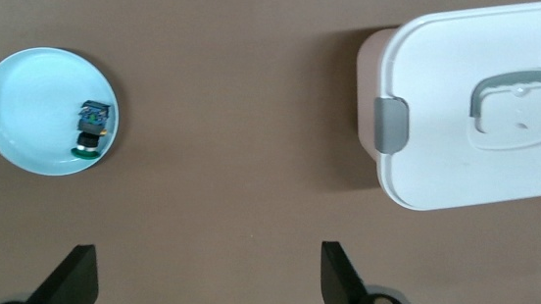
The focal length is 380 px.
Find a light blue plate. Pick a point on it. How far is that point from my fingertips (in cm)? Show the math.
Where the fingertips would meet: at (211, 249), depth: about 16.4 cm
Light blue plate: at (32, 96), depth: about 53.2 cm
Forward = object depth - fingertip depth = 53.2 - 16.4 = 36.8 cm
Right of the fingertips: about -27.5 cm
Down from the fingertips: about -7.6 cm
Distance = sqrt(forward^2 + right^2 + down^2) = sqrt(36.8^2 + (-27.5)^2 + (-7.6)^2) = 46.6 cm
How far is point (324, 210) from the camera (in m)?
0.615
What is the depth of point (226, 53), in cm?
54.2
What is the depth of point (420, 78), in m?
0.416
